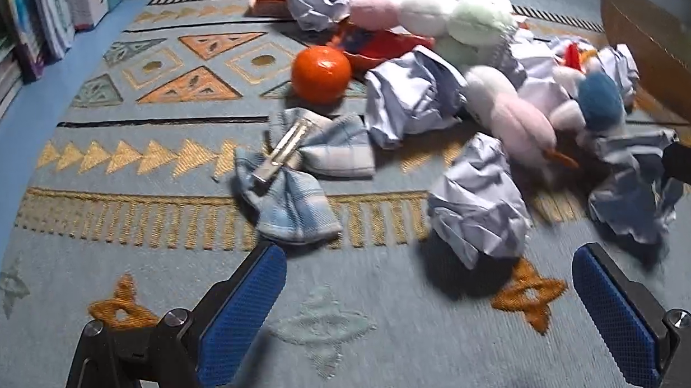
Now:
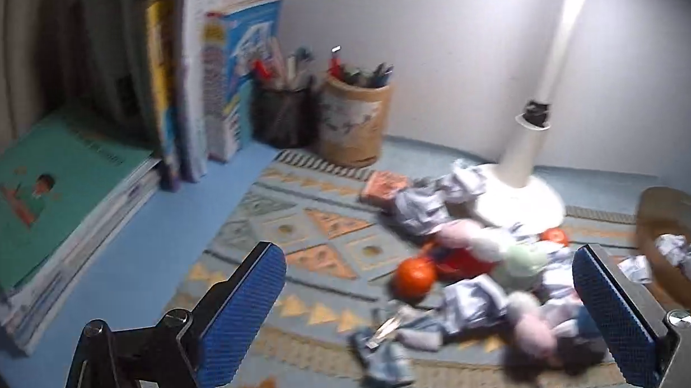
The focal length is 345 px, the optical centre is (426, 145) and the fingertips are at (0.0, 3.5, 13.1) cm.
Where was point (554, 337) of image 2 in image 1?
[552, 128]
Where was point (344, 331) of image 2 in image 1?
[223, 173]
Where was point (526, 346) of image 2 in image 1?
[514, 141]
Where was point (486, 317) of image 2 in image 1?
[438, 110]
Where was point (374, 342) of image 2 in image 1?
[265, 171]
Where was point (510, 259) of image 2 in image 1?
[460, 17]
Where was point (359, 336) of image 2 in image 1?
[243, 169]
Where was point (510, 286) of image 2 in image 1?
[465, 63]
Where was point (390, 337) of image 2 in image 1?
[290, 163]
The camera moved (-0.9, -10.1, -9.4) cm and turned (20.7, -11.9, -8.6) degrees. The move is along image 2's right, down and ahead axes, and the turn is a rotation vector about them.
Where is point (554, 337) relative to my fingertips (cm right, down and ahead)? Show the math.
Match in image 1: (552, 128)
Lens distortion: too large to triangulate
Depth ≈ 25.1 cm
Right of the camera ≈ 11.2 cm
Down from the camera ≈ 16.8 cm
Offset = (right, down, depth) − fingertips = (11.2, 16.8, 25.1) − (0.0, 3.5, 13.1) = (11.2, 13.3, 12.0) cm
Between the fingers? no
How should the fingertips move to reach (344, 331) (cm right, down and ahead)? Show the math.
Match in image 1: (223, 173)
Lens distortion: too large to triangulate
Depth ≈ 26.3 cm
Right of the camera ≈ -7.2 cm
Down from the camera ≈ 16.3 cm
Offset = (right, down, depth) − fingertips = (-7.2, 16.3, 26.3) − (0.0, 3.5, 13.1) = (-7.2, 12.8, 13.2) cm
Between the fingers? no
